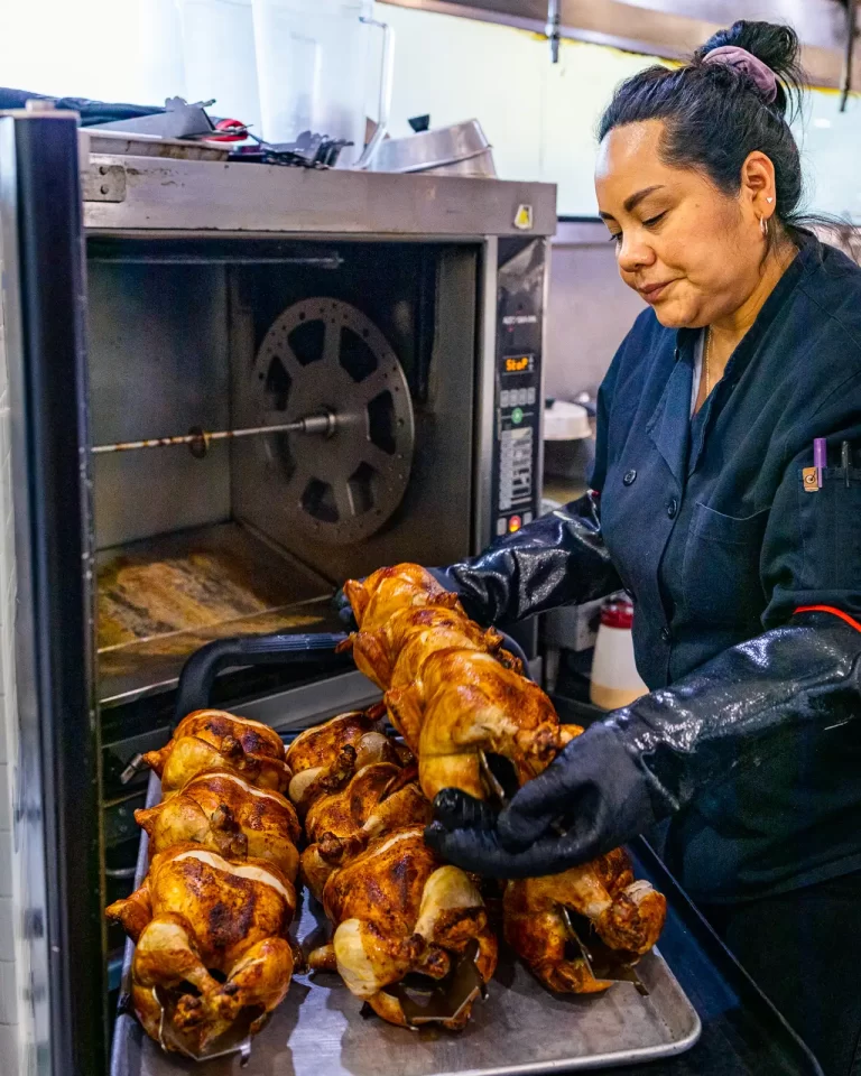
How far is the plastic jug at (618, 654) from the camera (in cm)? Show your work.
Endpoints: (607, 601), (626, 705)
True span ≈ 29.0 cm
Span in the image = √((626 − 607)² + (705 − 601)²) = 106 px
Focal length ≈ 1030 px
Distance from the camera = focal length × true span / span in the image = 1030 × 29.0 / 106 = 281.8 cm
